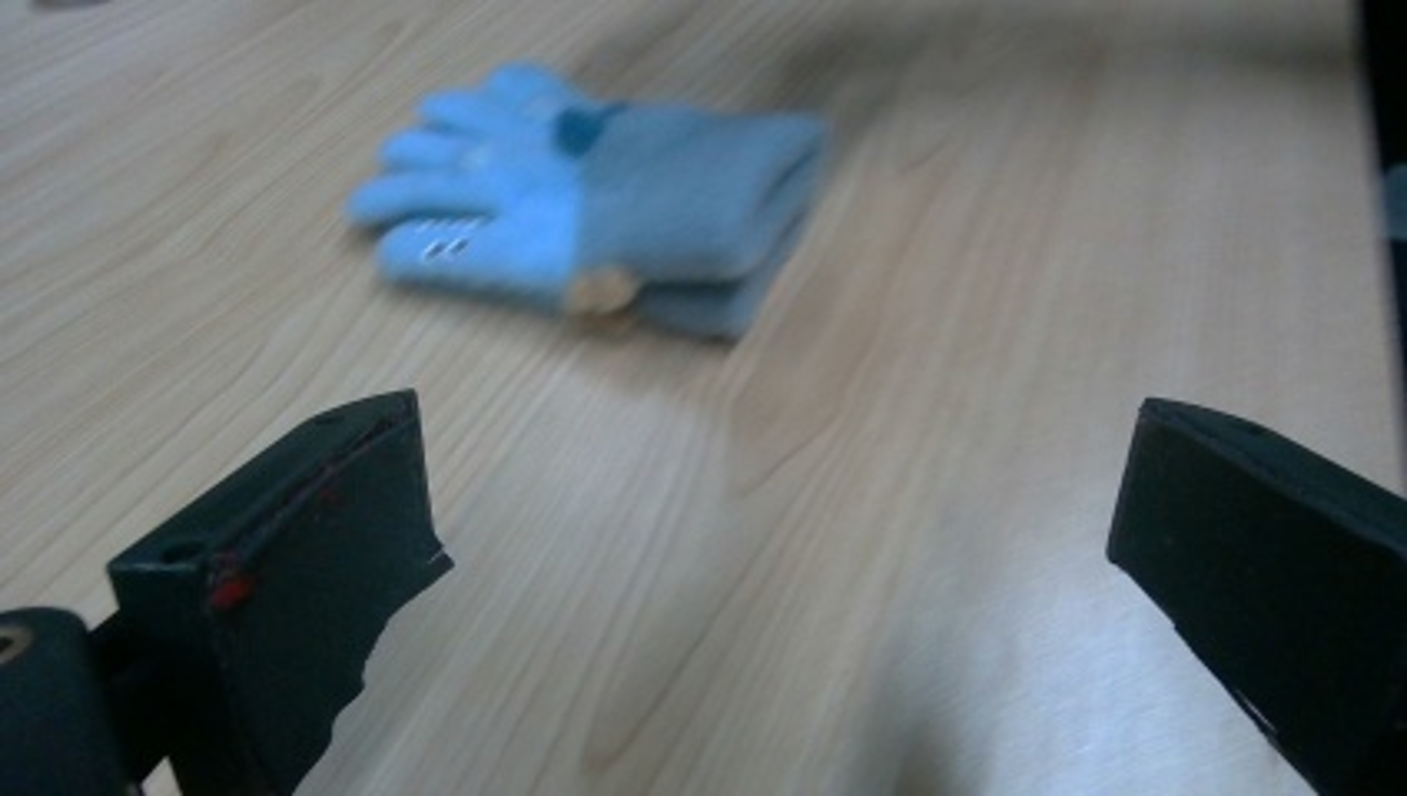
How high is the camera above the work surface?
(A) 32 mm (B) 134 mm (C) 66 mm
(B)
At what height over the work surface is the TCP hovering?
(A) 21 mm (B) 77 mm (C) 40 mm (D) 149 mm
(C)
